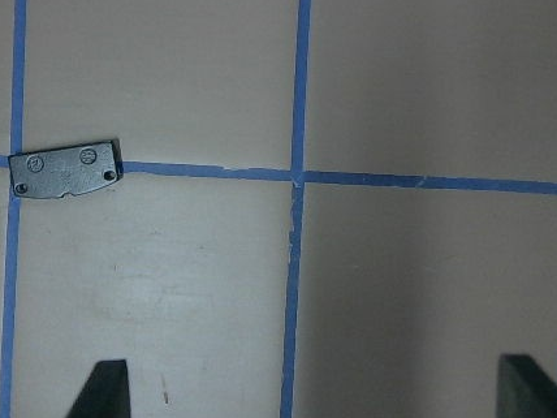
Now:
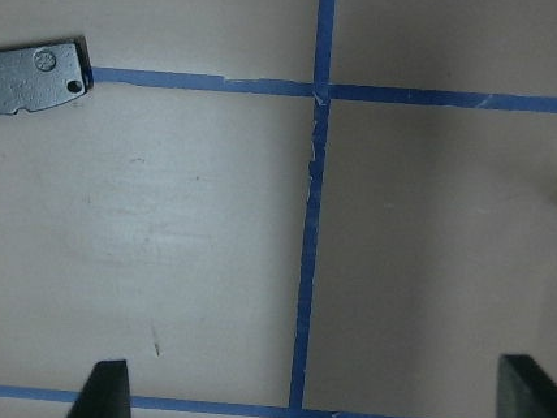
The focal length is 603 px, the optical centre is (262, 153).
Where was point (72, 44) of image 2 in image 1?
[109, 144]
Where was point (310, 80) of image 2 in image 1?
[288, 168]
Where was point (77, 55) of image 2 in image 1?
[112, 151]
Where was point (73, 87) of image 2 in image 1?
[108, 176]
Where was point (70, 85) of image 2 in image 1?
[106, 174]
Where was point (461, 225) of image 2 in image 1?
[412, 282]
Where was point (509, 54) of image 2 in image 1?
[436, 146]
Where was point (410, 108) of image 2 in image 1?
[365, 188]
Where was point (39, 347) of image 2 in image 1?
[66, 398]
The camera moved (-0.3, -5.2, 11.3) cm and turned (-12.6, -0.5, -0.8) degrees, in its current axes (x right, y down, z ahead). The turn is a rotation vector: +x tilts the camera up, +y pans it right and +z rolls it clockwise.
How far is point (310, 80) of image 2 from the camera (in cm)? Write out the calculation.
Match in image 1: (288, 168)
Lens distortion: small
Without the rotation = (288, 168) rotated by (12.6, 0.5, 0.8) degrees = (295, 34)
Shift in y = 34 - 80 = -46 px
Pixels from centre = 34 - 153 = -119 px
Depth = (focal length * move down - pixels from centre * move ahead) / shift = (603 * (-5.2) - (-119) * 11.3) / (-46) = (-3135.6 - (-1344.7)) / (-46) = -1790.9 / (-46) = 38.9 cm
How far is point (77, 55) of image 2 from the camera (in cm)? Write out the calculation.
Match in image 1: (112, 151)
Lens distortion: small
Without the rotation = (112, 151) rotated by (12.6, 0.5, 0.8) degrees = (115, 14)
Shift in y = 14 - 55 = -41 px
Pixels from centre = 14 - 153 = -139 px
Depth = (focal length * move down - pixels from centre * move ahead) / shift = (603 * (-5.2) - (-139) * 11.3) / (-41) = (-3135.6 - (-1570.7)) / (-41) = -1564.9 / (-41) = 38.2 cm
